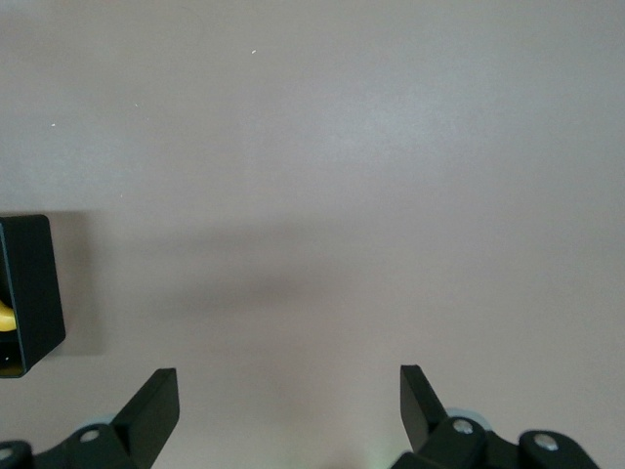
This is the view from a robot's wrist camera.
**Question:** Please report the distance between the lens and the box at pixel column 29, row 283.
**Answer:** Somewhere near 55.6 centimeters.

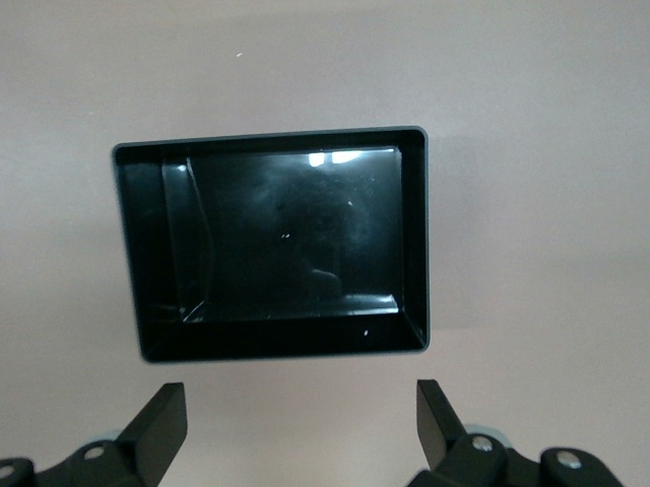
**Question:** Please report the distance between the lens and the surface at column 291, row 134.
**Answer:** Somewhere near 40.3 centimeters.

